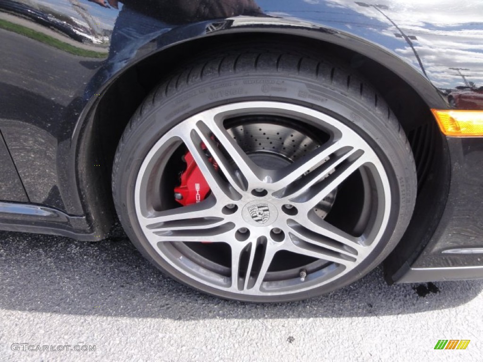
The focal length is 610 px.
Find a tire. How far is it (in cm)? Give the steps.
Position in the image: (255, 204)
Edge pixels: (115, 170), (414, 180)
Size in pixels = sqrt((414 - 115)^2 + (180 - 170)^2) = 299 px
Physical size ≈ 63.6 cm
Depth = focal length * physical size / size in pixels = 610 * 63.6 / 299 = 129.8 cm
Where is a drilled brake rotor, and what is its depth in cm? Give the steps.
Position in the image: (278, 149)
Edge pixels: (242, 123), (336, 192)
Size in pixels = sqrt((336 - 242)^2 + (192 - 123)^2) = 117 px
Physical size ≈ 25.7 cm
Depth = focal length * physical size / size in pixels = 610 * 25.7 / 117 = 134.0 cm
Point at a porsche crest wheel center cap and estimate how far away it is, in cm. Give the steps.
Position in the image: (259, 213)
Edge pixels: (241, 212), (278, 214)
Size in pixels = sqrt((278 - 241)^2 + (214 - 212)^2) = 37 px
Physical size ≈ 7.8 cm
Depth = focal length * physical size / size in pixels = 610 * 7.8 / 37 = 128.6 cm
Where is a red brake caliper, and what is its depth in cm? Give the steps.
Position in the image: (193, 181)
Edge pixels: (185, 205), (204, 143)
Size in pixels = sqrt((204 - 185)^2 + (205 - 143)^2) = 65 px
Physical size ≈ 15.0 cm
Depth = focal length * physical size / size in pixels = 610 * 15.0 / 65 = 140.8 cm
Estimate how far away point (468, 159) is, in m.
1.21
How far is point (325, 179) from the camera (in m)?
1.29
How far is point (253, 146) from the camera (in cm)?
135.3
